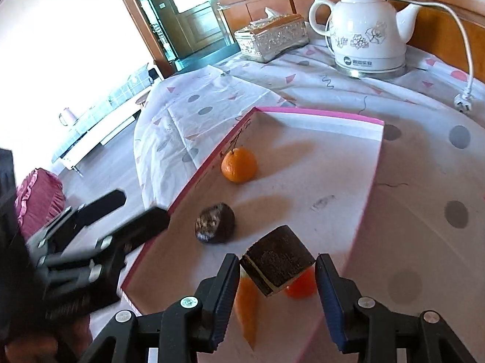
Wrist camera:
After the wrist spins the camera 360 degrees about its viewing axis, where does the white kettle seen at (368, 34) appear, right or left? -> right
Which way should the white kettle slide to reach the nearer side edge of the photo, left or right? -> right
